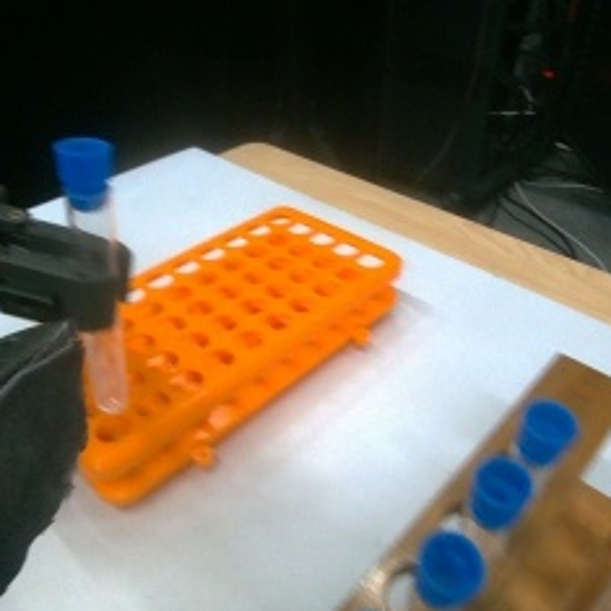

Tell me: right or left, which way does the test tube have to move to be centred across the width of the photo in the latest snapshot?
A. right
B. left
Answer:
B
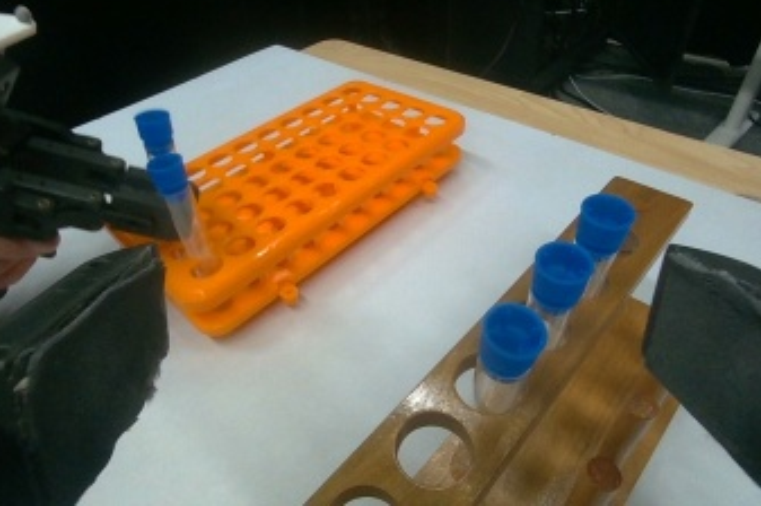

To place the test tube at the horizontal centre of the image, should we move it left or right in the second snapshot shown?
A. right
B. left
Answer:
A
